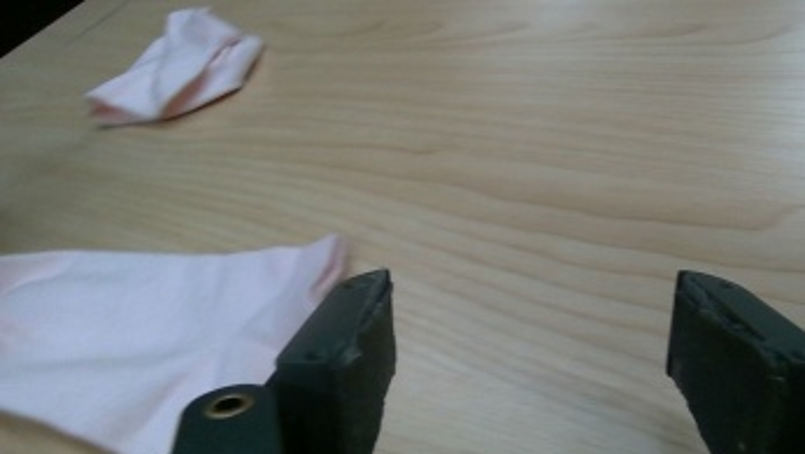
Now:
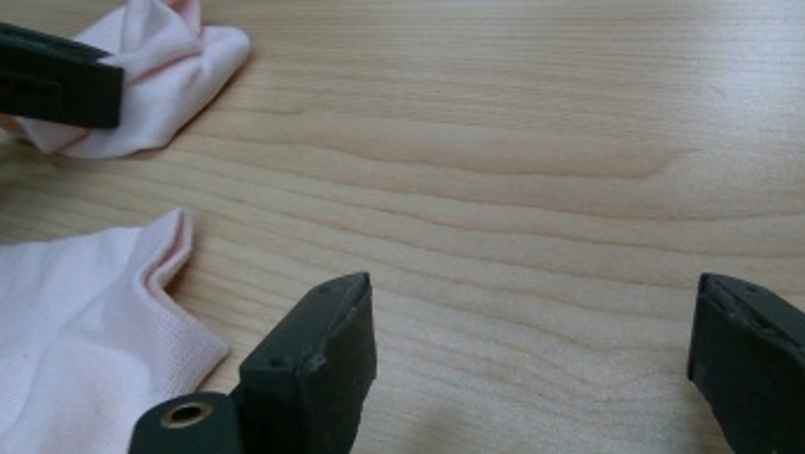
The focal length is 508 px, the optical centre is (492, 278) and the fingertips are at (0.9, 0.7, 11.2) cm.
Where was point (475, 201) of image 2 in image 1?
[594, 242]
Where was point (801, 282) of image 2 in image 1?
out of view
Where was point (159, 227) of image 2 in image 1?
[316, 249]
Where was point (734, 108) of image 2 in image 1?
out of view
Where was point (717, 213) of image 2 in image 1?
out of view
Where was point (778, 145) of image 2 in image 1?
out of view
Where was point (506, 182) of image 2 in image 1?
[623, 227]
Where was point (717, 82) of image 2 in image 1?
out of view
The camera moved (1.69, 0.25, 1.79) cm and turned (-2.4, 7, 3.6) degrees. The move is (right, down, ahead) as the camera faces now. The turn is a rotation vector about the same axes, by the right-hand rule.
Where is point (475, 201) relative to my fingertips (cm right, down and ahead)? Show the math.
In image 1: (594, 242)
Lens distortion: small
With the camera's turn undone = (594, 242) rotated by (2.4, -7, -3.6) degrees = (528, 217)
Parallax in x = 528 - 475 = 53 px
Pixels from centre = 528 - 492 = 36 px
Depth = (focal length * move right - pixels from centre * move ahead) / parallax = (508 * 1.69 - 36 * 1.79) / 53 = (858.52 - 64.44) / 53 = 794.08 / 53 = 15.0 cm
Right of the camera = (x - centre x) * depth / focal length = (475 - 492) * 15.0 / 508 = -0.5 cm
Down from the camera = (y - centre y) * depth / focal length = (201 - 278) * 15.0 / 508 = -2.3 cm
From the fingertips = (right, down, depth) - fingertips = (-0.5, -2.3, 15.0) - (0.9, 0.7, 11.2) = (-1.4, -3.0, 3.8) cm
Between the fingers? no
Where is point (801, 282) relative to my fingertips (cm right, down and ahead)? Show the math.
In image 1: out of view, so can't triangulate
Depth by eye: about 11.6 cm
Right of the camera = (x - centre x) * depth / focal length = (801 - 492) * 11.6 / 508 = 7.1 cm
Down from the camera = (y - centre y) * depth / focal length = (282 - 278) * 11.6 / 508 = 0.1 cm
From the fingertips = (right, down, depth) - fingertips = (7.1, 0.1, 11.6) - (0.9, 0.7, 11.2) = (6.2, -0.6, 0.4) cm
Between the fingers? no
